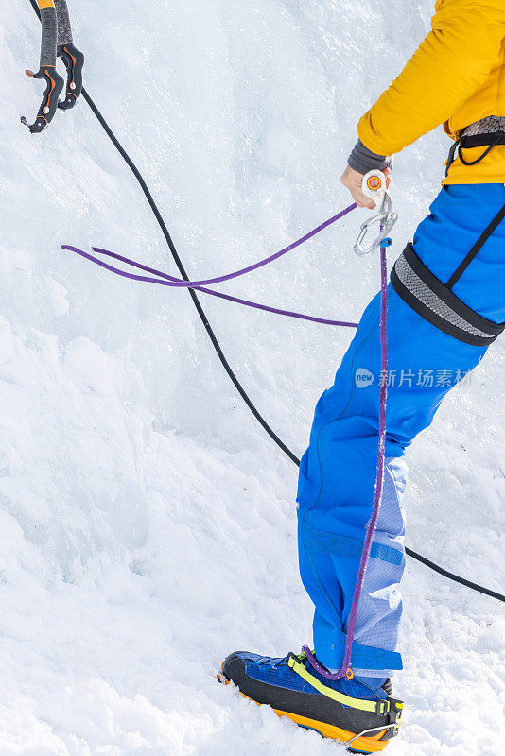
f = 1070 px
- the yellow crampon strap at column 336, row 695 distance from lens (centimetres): 171
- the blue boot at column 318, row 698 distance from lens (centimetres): 172
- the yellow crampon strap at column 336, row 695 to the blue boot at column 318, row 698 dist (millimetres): 34
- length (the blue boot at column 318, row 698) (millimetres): 300
